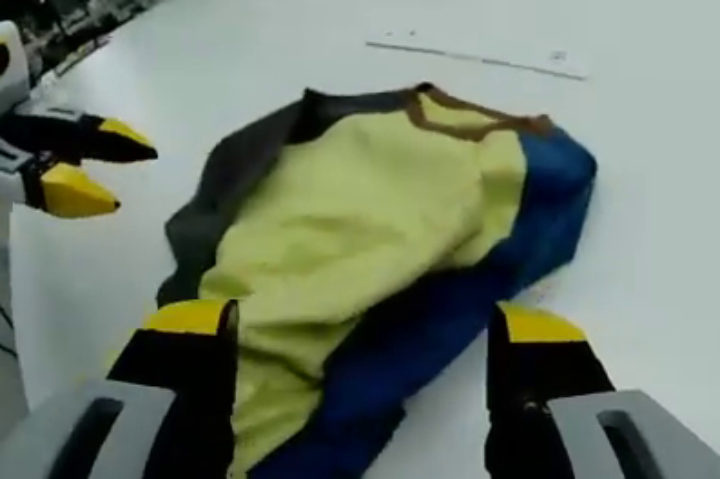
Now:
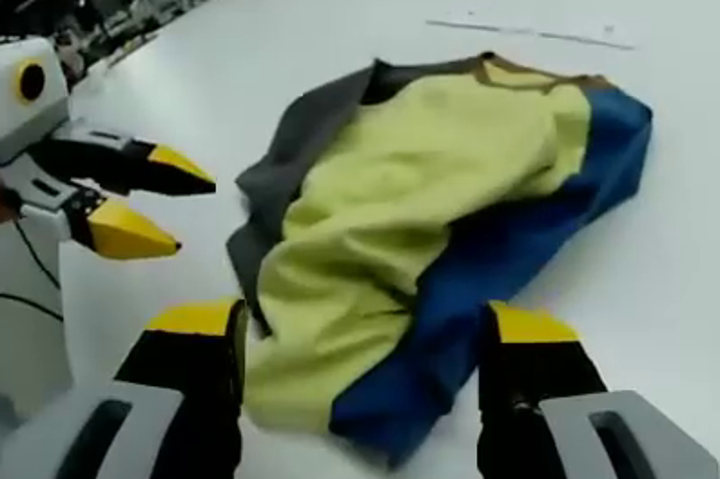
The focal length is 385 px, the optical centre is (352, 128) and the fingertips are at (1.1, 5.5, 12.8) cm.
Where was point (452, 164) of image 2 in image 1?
[371, 231]
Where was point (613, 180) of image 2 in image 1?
[547, 247]
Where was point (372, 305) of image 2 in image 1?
[282, 384]
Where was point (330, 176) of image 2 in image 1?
[247, 241]
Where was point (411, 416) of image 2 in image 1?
out of view
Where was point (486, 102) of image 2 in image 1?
[415, 152]
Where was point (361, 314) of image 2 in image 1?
[272, 391]
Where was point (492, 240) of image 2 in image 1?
[409, 321]
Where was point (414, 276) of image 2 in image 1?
[320, 361]
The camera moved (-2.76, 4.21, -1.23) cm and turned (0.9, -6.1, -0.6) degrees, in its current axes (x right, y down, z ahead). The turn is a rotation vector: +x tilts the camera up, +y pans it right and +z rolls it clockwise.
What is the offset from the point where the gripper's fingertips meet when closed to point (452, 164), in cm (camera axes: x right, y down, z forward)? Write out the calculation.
Match in image 1: (371, 231)
Lens distortion: small
Without the rotation = (371, 231) rotated by (-0.9, 6.1, 0.6) degrees = (412, 239)
Shift in y = 239 - 164 = 75 px
Pixels from centre = 239 - 128 = 111 px
Depth = (focal length * move down - pixels from centre * move ahead) / shift = (385 * 4.21 - 111 * (-1.23)) / 75 = (1620.85 - (-136.53)) / 75 = 1757.38 / 75 = 23.4 cm
Right of the camera = (x - centre x) * depth / focal length = (452 - 352) * 23.4 / 385 = 6.1 cm
Down from the camera = (y - centre y) * depth / focal length = (164 - 128) * 23.4 / 385 = 2.2 cm
Offset = (right, down, depth) - fingertips = (6.1, 2.2, 23.4) - (1.1, 5.5, 12.8) = (5.0, -3.3, 10.6) cm
Between the fingers? no
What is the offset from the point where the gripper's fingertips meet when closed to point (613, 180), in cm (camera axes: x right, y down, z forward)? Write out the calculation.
Match in image 1: (547, 247)
Lens distortion: too large to triangulate
Depth ~ 18.9 cm
Right of the camera ~ 15.5 cm
Down from the camera ~ 3.1 cm
Offset = (right, down, depth) - fingertips = (15.5, 3.1, 18.9) - (1.1, 5.5, 12.8) = (14.4, -2.4, 6.1) cm
Between the fingers? no
